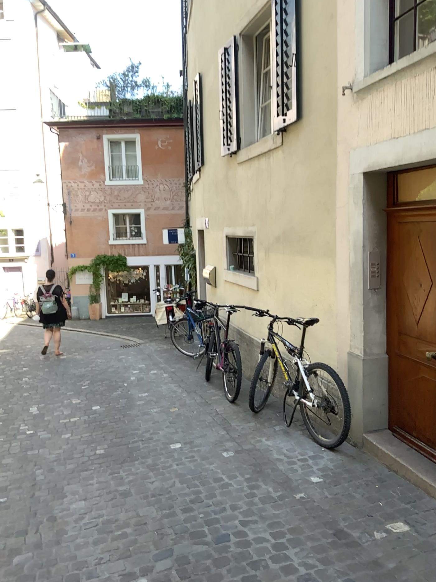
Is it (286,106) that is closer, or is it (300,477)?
(300,477)

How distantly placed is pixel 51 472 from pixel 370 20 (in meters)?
4.08

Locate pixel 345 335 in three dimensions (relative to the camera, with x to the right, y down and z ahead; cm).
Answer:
(100, 35, 391)

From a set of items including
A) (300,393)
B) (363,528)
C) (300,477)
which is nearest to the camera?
(363,528)

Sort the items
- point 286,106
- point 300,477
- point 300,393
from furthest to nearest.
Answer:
point 286,106
point 300,393
point 300,477

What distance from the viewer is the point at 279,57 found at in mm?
4747

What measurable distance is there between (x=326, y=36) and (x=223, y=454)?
349cm

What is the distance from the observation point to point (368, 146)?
11.2ft

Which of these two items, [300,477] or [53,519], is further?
[300,477]

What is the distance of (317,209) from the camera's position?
169 inches

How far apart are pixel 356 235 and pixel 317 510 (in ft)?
6.25

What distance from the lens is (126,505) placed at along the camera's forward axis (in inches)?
128

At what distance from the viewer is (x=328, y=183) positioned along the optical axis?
4075 millimetres

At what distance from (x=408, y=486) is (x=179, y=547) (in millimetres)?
1484

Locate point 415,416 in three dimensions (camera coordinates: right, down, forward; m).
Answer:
(1.38, 0.88, 3.49)

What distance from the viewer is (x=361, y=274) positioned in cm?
368

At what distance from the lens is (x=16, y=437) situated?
4622mm

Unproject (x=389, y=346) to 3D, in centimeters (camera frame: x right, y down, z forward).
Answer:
(130, 42, 377)

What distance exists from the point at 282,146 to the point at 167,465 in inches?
125

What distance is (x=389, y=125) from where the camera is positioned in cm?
319

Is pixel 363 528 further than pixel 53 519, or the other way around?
pixel 53 519

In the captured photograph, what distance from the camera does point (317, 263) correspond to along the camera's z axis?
172 inches

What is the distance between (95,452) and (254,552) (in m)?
2.00
